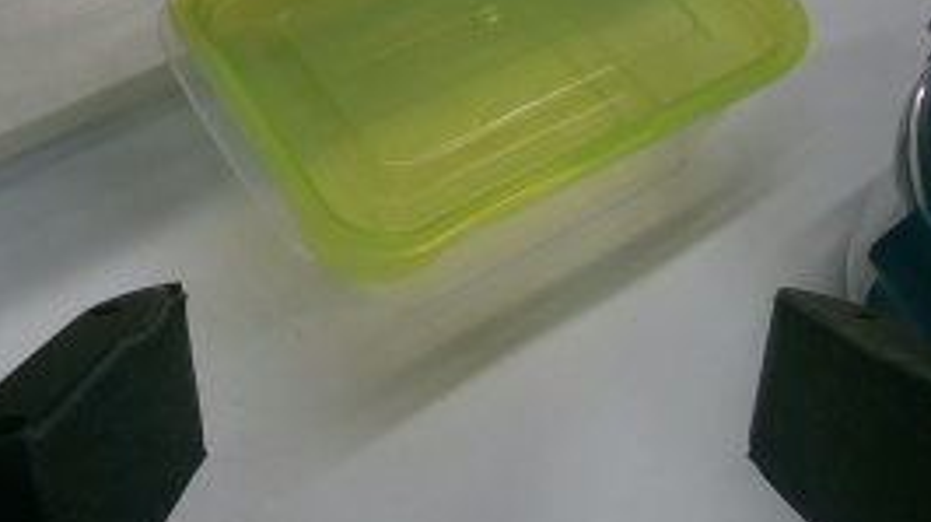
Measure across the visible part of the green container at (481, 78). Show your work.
Actual size ≈ 13.3 cm
Edge pixels: (197, 108), (726, 108)
Size in the image = 726 - 197 = 529 px
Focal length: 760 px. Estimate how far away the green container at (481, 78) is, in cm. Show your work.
Depth = focal length × actual size / size in the image = 760 × 13.3 / 529 = 19.1 cm
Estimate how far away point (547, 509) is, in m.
0.19
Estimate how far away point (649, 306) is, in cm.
22.1
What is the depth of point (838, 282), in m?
0.23
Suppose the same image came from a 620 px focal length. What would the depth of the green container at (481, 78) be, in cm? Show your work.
Depth = focal length × actual size / size in the image = 620 × 13.3 / 529 = 15.6 cm
